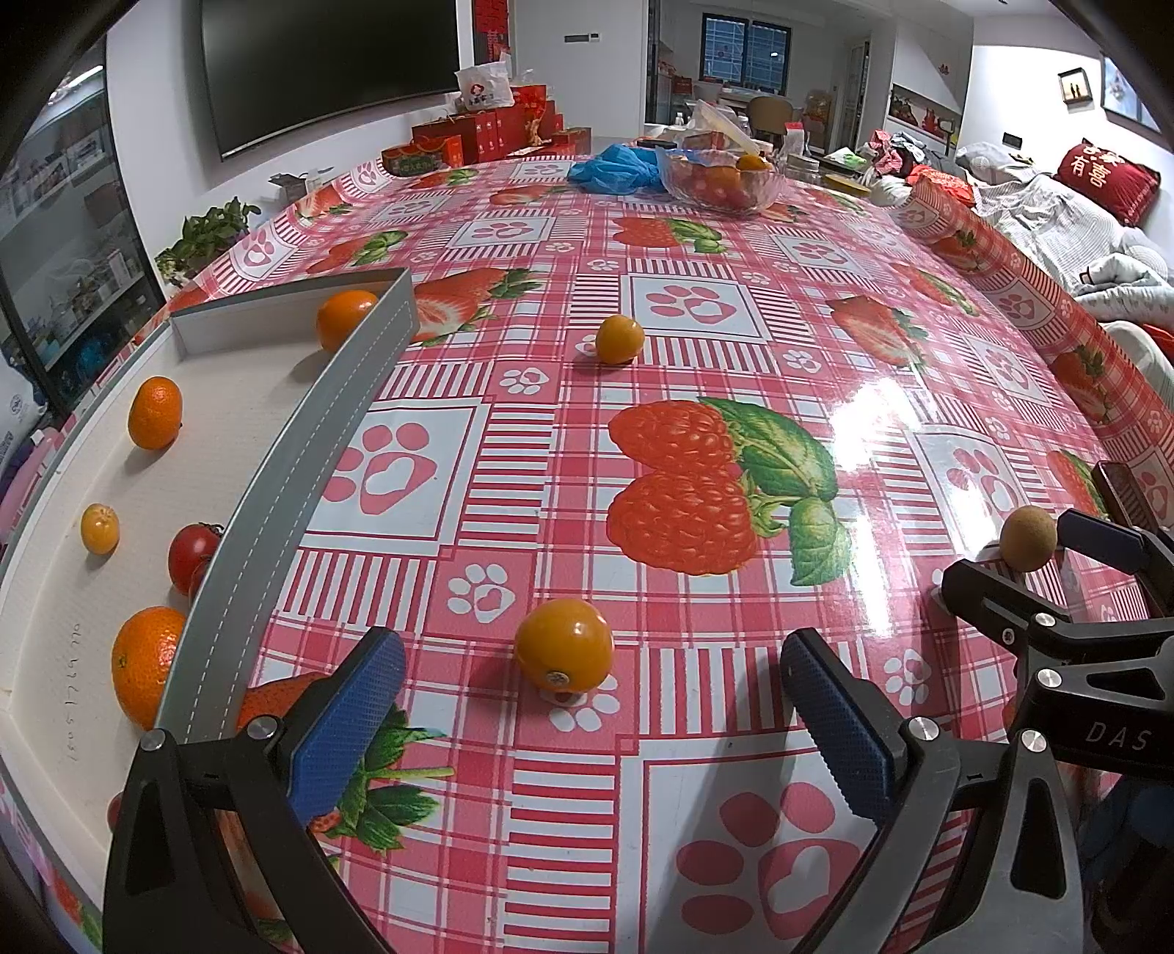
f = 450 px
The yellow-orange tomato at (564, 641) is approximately 2.2 cm in width.
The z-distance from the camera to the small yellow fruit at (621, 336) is 17.9 cm.
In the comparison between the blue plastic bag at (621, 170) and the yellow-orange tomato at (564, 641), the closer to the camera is the yellow-orange tomato.
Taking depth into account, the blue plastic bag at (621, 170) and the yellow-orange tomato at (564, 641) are 45.6 cm apart.
